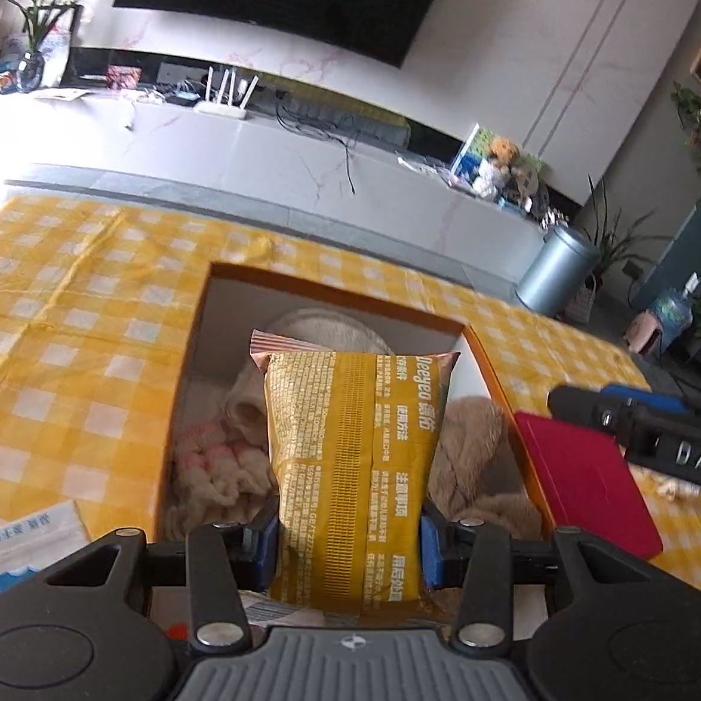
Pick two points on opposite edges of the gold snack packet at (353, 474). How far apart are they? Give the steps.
True size ≈ 8.0 cm
Opposite edges: (352, 614), (355, 352)
Size in pixels = √((355 - 352)² + (614 - 352)²) = 262 px
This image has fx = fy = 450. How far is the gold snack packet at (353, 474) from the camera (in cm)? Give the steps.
Distance from the camera = focal length · true size / size in pixels = 450 · 8.0 / 262 = 13.7 cm
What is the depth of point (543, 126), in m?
1.585
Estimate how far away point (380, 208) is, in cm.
162.0
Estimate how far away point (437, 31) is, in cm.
127.9
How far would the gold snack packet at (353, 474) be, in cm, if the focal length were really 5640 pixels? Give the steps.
Distance from the camera = focal length · true size / size in pixels = 5640 · 8.0 / 262 = 172.2 cm
